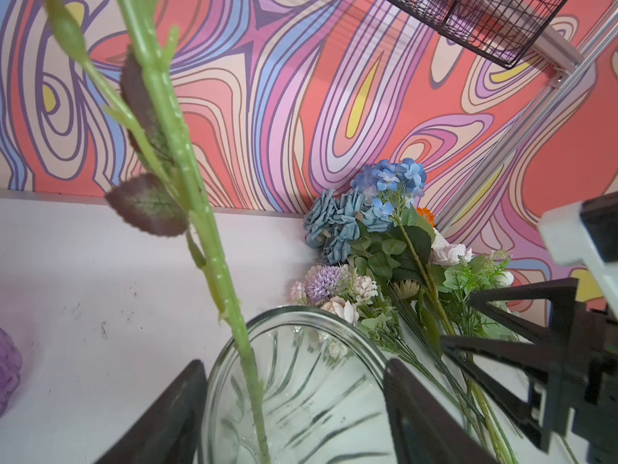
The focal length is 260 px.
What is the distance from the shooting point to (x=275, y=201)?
57.8 cm

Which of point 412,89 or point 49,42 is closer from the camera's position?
point 49,42

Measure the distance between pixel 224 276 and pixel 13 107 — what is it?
46.0cm

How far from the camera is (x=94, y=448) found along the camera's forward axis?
21.8 cm

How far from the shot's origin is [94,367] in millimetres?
255

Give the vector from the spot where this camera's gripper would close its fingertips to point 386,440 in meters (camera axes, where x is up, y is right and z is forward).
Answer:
(-0.055, 0.047, 0.048)

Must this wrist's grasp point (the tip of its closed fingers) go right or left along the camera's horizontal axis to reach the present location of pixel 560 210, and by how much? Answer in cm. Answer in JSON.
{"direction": "right", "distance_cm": 16.8}

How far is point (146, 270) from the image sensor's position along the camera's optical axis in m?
0.35

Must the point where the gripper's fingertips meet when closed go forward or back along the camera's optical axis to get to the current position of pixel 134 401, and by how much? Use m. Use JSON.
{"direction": "forward", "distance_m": 0.155}

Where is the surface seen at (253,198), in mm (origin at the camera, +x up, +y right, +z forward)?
(67, -121, 553)

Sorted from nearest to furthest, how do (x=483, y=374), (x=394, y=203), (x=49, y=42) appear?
(x=483, y=374)
(x=49, y=42)
(x=394, y=203)

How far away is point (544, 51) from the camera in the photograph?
53.4 cm

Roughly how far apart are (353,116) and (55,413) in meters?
0.57

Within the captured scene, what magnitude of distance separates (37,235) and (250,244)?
0.958 feet

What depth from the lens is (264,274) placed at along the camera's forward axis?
1.415 feet

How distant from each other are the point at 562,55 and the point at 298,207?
24.16 inches

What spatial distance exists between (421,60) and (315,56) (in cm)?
21.5

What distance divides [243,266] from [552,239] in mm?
366

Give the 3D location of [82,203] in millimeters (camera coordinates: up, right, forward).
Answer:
(43, -361, 389)

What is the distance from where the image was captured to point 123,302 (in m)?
0.31

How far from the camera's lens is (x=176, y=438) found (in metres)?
0.07

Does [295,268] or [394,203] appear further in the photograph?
[394,203]

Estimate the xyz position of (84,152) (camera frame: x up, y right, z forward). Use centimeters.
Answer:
(11.5, -34.7, 37.7)

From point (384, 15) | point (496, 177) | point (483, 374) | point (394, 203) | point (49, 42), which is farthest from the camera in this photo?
point (496, 177)

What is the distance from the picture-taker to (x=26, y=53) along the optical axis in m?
0.29

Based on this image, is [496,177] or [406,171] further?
[496,177]

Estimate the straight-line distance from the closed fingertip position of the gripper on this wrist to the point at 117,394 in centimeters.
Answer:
26.1
